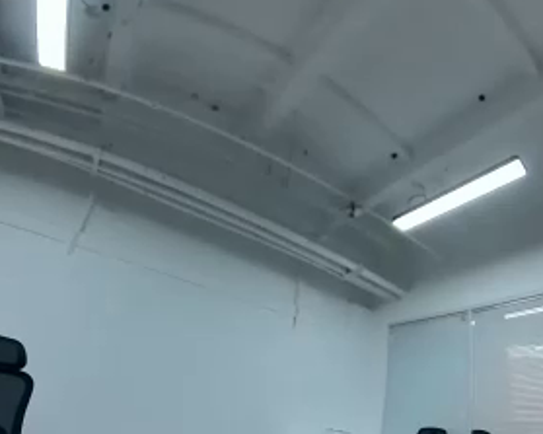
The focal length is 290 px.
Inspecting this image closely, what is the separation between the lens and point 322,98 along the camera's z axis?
2903mm

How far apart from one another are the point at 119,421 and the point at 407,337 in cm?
331.9

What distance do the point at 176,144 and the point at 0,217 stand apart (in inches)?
73.28

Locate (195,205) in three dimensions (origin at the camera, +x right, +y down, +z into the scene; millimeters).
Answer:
(-679, -123, 2659)

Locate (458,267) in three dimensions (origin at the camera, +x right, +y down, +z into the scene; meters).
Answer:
(2.174, 0.465, 3.216)

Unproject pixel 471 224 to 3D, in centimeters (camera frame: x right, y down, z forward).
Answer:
(234.8, -2.9, 330.1)

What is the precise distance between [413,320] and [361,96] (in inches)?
99.62

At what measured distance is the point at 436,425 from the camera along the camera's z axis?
2.41 meters

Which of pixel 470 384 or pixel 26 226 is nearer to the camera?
pixel 26 226

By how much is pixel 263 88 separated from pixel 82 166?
1.79 m

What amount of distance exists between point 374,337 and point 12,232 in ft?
14.29

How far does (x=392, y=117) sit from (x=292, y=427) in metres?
3.26

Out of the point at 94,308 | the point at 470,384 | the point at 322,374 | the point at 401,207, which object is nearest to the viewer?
the point at 94,308

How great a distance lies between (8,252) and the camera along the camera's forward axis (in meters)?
1.92

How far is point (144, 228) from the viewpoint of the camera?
274.3 centimetres

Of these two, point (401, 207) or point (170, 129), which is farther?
point (401, 207)

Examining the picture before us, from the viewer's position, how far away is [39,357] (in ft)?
5.48

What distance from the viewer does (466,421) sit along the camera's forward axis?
2219 millimetres

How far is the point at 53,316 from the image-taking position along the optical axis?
188.8cm

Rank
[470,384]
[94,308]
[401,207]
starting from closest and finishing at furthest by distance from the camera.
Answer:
1. [94,308]
2. [470,384]
3. [401,207]

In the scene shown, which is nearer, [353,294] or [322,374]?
[322,374]

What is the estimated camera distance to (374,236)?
3.74 meters

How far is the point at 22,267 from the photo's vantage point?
6.335 feet
